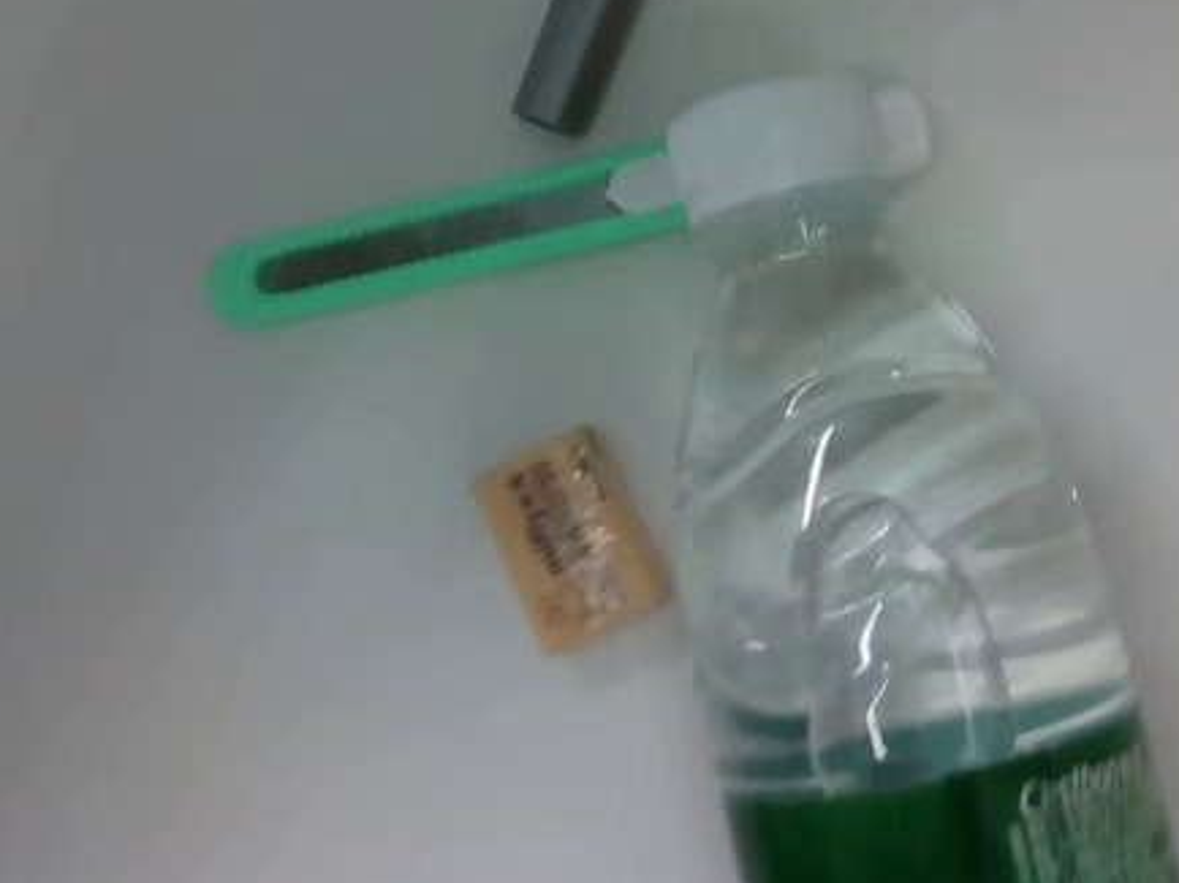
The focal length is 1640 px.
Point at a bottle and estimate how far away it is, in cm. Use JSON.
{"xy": [916, 691], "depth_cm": 21.2}
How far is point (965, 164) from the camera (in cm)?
27.2
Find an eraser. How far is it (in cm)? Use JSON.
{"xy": [560, 517], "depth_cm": 26.6}
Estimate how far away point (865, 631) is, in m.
0.215
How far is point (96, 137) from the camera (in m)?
0.304
